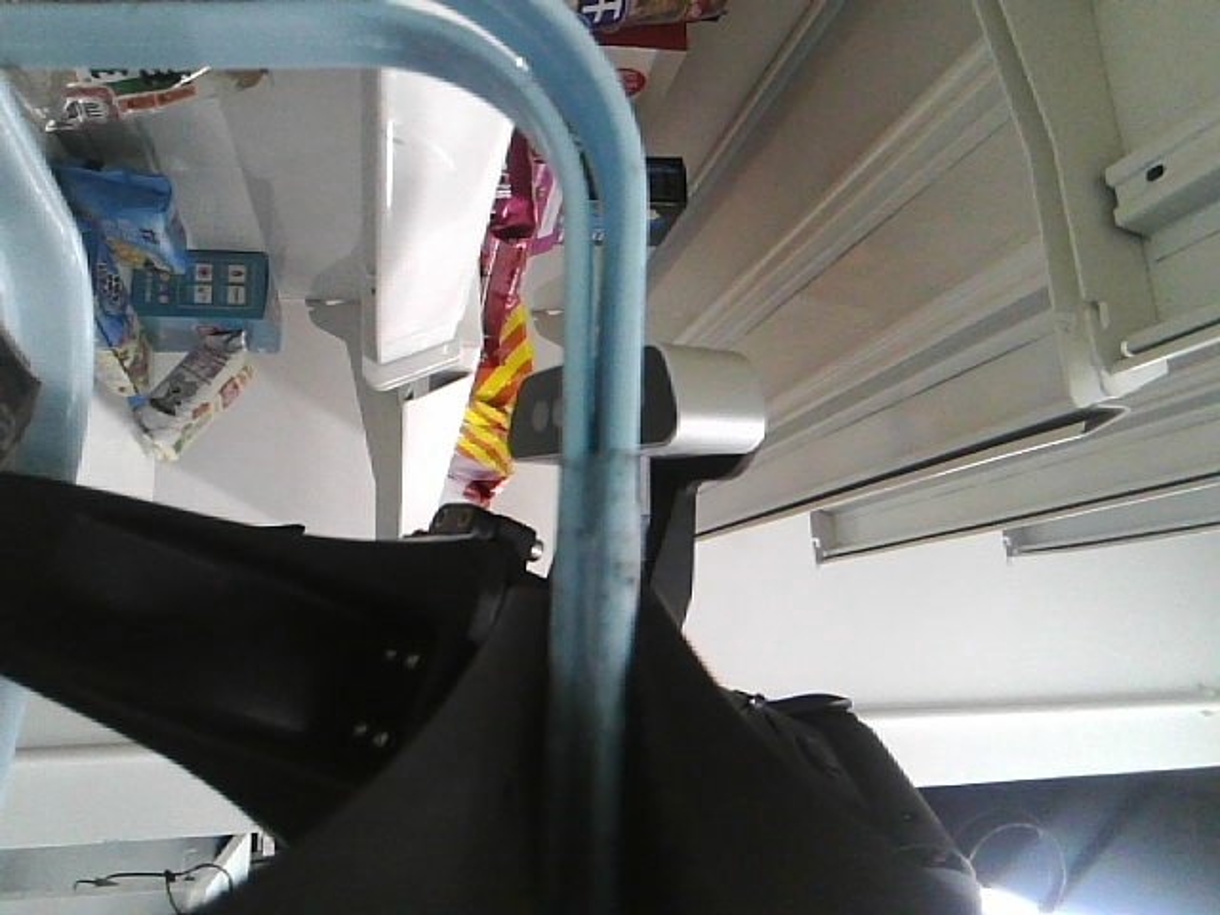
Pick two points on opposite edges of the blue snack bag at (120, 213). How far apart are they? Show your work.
Physical size ≈ 7.8 cm
Opposite edges: (117, 257), (125, 170)
Size in pixels = √((125 − 117)² + (257 − 170)²) = 87 px
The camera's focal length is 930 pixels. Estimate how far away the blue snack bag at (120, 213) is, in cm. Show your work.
Depth = focal length × physical size / size in pixels = 930 × 7.8 / 87 = 83.4 cm
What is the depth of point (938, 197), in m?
0.532
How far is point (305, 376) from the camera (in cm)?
122.4
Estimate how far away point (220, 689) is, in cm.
15.0
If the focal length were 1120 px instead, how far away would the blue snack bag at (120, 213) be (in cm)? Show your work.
Depth = focal length × physical size / size in pixels = 1120 × 7.8 / 87 = 100.4 cm
